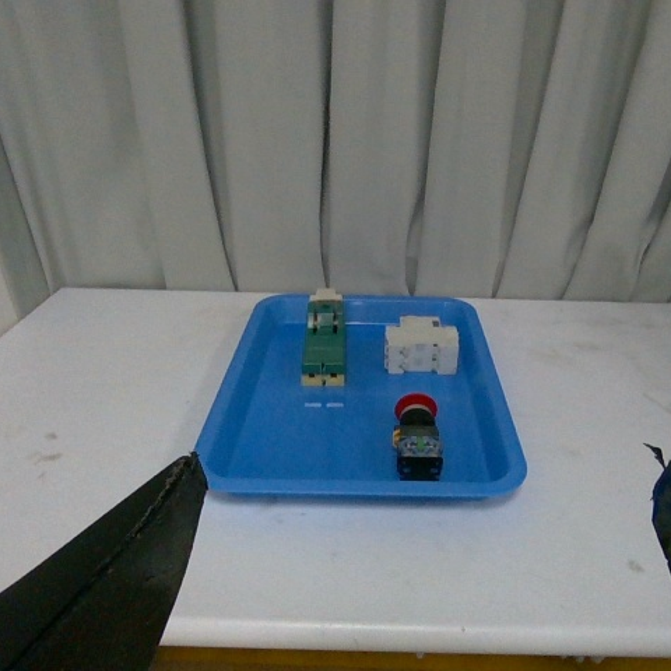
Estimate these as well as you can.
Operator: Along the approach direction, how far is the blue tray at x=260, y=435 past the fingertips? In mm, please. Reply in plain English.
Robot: The fingertips would draw even with the blue tray at x=260, y=435 after a forward move of 324 mm.
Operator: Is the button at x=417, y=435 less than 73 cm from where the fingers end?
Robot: Yep.
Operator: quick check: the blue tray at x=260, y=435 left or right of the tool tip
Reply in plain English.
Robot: To line up with the blue tray at x=260, y=435, the gripper must shift left.
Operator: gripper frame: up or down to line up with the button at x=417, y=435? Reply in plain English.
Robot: For pointing at the button at x=417, y=435, the required vertical shift in gripper coordinates is down.
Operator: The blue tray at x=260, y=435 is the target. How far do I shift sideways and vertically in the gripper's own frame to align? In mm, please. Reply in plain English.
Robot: To center the blue tray at x=260, y=435 on the tool axis, the gripper moves 110 mm to the left and 260 mm down.
